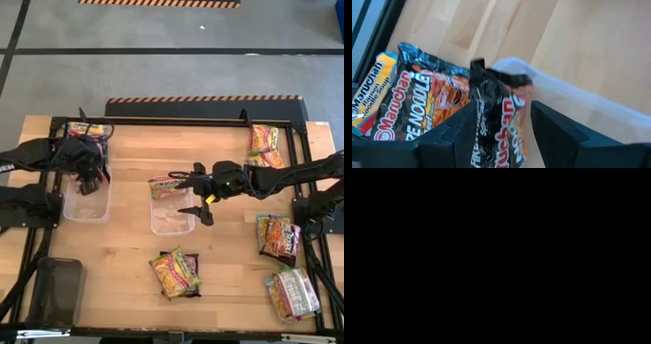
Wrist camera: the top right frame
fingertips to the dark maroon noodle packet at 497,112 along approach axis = 0.6 cm
